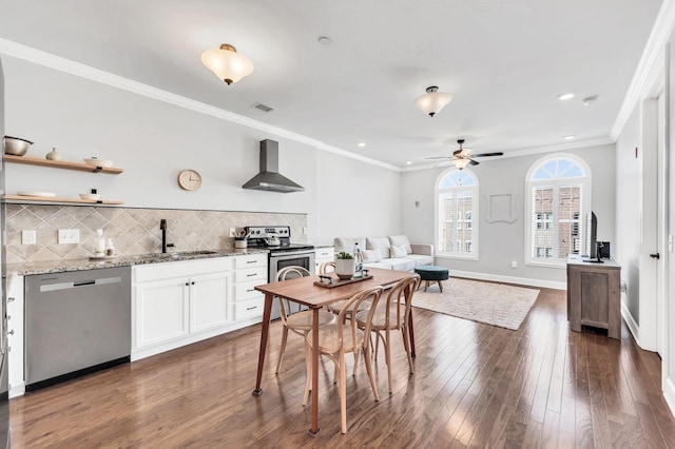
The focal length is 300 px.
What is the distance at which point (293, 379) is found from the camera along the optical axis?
249 centimetres

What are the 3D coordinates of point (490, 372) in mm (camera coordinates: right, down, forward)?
(1356, 1309, 2609)

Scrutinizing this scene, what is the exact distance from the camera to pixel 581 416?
201cm

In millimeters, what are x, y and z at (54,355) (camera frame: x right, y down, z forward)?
(-2255, 1046, 2352)

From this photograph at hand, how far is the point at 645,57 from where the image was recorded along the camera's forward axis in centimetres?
263

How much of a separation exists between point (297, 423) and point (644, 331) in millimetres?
3622

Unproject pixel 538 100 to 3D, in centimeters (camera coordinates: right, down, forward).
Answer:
(248, -153, 364)

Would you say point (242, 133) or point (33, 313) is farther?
point (242, 133)

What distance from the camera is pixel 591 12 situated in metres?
2.10

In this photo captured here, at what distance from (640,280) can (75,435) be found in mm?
5077

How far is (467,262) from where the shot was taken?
6.90 m

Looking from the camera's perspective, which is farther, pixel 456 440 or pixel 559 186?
pixel 559 186

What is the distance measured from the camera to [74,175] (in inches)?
112

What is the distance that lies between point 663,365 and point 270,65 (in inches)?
161

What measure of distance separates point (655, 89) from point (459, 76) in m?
1.84

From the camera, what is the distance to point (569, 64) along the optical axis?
2807 millimetres

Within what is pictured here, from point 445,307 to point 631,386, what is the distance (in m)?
2.28

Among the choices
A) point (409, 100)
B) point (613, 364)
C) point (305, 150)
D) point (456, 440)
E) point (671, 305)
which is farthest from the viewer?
point (305, 150)

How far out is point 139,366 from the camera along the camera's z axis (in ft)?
8.93

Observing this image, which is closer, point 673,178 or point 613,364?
point 673,178

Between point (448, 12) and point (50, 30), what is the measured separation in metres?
3.06

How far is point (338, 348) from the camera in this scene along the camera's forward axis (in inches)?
79.0

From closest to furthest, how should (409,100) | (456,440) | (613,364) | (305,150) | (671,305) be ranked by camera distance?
(456,440)
(671,305)
(613,364)
(409,100)
(305,150)
